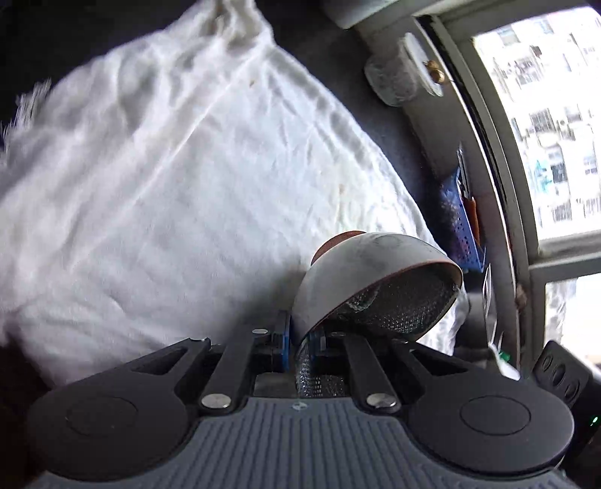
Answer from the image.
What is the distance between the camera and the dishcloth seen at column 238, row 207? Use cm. 16.5 centimeters
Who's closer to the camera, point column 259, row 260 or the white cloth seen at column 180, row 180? The white cloth seen at column 180, row 180
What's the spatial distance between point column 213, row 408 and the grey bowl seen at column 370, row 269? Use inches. 3.2 inches
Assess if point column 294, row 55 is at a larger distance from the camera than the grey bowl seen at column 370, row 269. Yes
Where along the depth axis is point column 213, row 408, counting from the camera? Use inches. 2.2 inches
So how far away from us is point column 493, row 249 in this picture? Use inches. 17.1 inches
